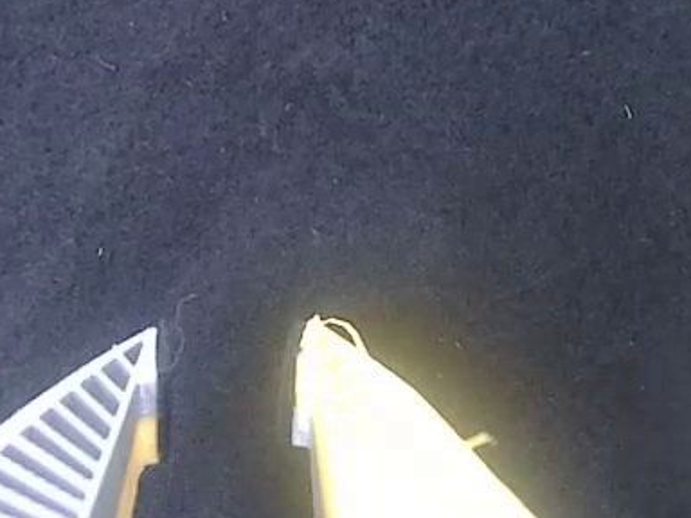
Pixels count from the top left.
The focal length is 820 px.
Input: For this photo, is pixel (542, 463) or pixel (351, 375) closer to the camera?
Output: Pixel (351, 375).
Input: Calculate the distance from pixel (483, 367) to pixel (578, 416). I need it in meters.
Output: 0.022 metres.
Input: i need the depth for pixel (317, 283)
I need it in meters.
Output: 0.160 metres.
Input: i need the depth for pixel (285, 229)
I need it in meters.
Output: 0.159 metres.
